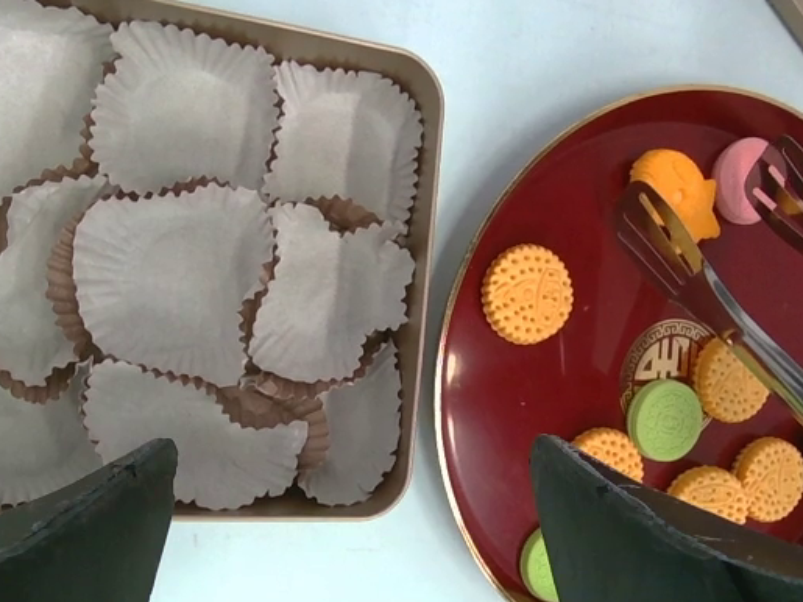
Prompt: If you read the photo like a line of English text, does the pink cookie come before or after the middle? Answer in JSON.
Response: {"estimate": "after"}

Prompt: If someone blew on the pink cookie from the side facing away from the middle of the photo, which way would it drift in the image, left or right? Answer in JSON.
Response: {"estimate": "left"}

